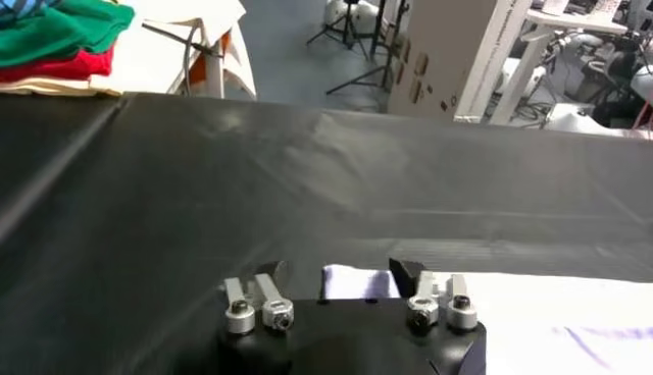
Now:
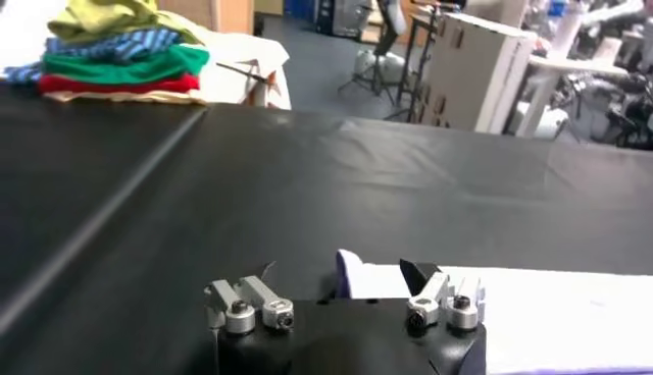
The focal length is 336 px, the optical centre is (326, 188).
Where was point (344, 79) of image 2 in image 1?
[313, 31]
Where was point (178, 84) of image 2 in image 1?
[68, 67]
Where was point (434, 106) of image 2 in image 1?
[414, 66]
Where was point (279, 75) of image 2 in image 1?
[235, 35]
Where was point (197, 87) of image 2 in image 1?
[103, 70]
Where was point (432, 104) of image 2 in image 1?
[412, 64]
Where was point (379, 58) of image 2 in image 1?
[350, 6]
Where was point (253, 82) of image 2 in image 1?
[195, 52]
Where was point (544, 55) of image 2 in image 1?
[540, 8]
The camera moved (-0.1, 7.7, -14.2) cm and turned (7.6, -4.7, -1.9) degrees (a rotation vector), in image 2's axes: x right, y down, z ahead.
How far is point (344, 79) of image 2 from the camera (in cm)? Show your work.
Match in image 1: (313, 31)
Lens distortion: small
With the camera's turn undone = (313, 31) rotated by (-7.6, 4.7, 1.9) degrees = (345, 82)
Parallax in y = 82 - 79 = 3 px, too small to triangulate
Depth by eye ≈ 353.5 cm
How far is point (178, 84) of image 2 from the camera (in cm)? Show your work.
Match in image 1: (68, 67)
Lens distortion: small
With the camera's turn undone = (68, 67) rotated by (-7.6, 4.7, 1.9) degrees = (121, 113)
Parallax in x = 121 - 178 = -57 px
Pixels from centre = 121 - 326 = -205 px
Depth = (focal length × move right - pixels from centre × move ahead) / parallax = (336 × (-0.1) - (-205) × (-14.2)) / (-57) = (-33.6 - 2911) / (-57) = -2944.6 / (-57) = 51.7 cm
